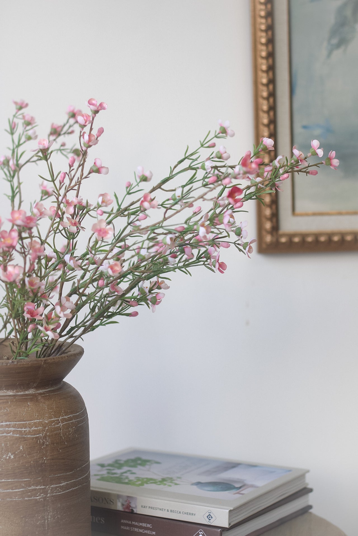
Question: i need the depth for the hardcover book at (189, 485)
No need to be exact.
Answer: 98 centimetres

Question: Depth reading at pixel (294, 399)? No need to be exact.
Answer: 118 centimetres

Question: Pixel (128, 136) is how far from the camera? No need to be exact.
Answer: 123 centimetres

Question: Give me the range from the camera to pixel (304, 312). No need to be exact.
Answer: 117 centimetres

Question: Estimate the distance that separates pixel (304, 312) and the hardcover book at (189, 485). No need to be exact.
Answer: 32 centimetres

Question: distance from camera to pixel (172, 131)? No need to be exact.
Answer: 121 centimetres

